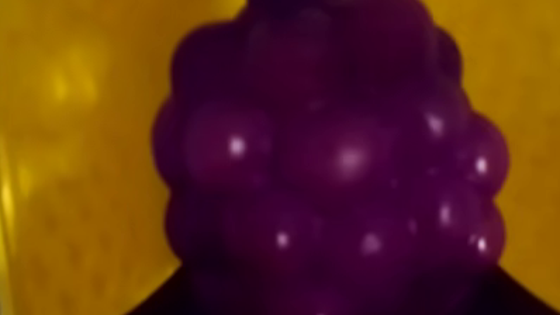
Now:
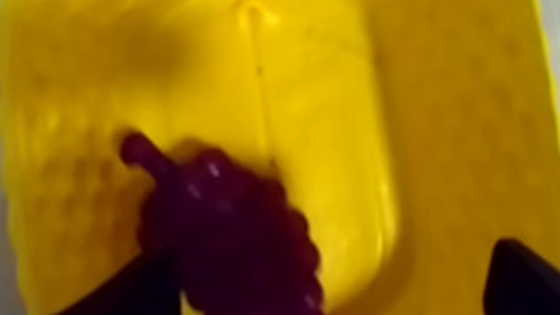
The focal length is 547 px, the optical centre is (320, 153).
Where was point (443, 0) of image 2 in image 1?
[495, 9]
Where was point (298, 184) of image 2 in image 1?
hidden
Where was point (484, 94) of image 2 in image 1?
[536, 122]
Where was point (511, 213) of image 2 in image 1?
[555, 256]
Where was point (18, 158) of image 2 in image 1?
[2, 183]
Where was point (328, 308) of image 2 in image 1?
out of view
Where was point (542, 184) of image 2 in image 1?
out of view
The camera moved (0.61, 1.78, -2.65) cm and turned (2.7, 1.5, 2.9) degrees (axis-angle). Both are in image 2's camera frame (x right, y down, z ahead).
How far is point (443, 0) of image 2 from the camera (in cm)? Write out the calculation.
In image 1: (495, 9)
Lens distortion: too large to triangulate
Estimated depth: about 23.2 cm
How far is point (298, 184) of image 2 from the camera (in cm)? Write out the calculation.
In image 1: hidden, so can't triangulate
Estimated depth: about 28.0 cm
